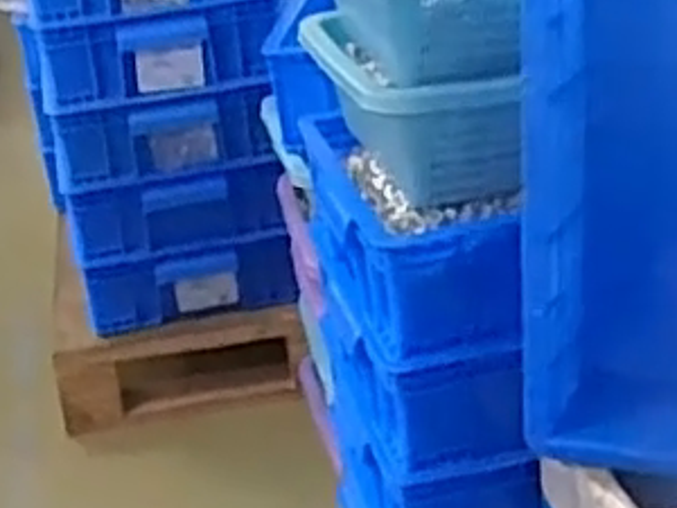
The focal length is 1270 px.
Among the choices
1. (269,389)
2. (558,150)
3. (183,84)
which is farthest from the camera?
(269,389)

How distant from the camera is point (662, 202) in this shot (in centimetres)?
92.4

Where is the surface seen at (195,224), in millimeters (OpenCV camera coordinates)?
(-186, -38, 1649)

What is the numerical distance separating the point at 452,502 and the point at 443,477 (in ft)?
0.10

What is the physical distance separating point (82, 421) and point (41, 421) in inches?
2.34

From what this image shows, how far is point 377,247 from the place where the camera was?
0.97 m

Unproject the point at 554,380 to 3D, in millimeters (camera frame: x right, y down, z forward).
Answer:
(152, 89, 904)

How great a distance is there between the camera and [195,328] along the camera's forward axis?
1712mm

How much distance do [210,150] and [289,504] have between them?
50.8 centimetres

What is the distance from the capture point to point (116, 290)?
1694mm

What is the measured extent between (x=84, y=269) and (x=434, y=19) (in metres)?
0.89

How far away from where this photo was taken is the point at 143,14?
4.947 ft

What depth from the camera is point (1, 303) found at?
2.47 meters

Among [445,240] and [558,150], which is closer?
[558,150]

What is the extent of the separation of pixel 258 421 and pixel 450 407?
2.506 feet

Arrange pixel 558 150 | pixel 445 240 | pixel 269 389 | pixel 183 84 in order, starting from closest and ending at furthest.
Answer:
pixel 558 150, pixel 445 240, pixel 183 84, pixel 269 389

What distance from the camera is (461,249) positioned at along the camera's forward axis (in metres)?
0.96

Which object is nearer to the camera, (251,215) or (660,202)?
(660,202)

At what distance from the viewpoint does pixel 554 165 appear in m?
0.84

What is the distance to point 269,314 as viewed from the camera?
5.614 feet

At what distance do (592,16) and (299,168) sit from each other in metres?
0.46

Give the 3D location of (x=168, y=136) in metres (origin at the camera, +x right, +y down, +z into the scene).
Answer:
(-0.214, -0.147, 1.593)
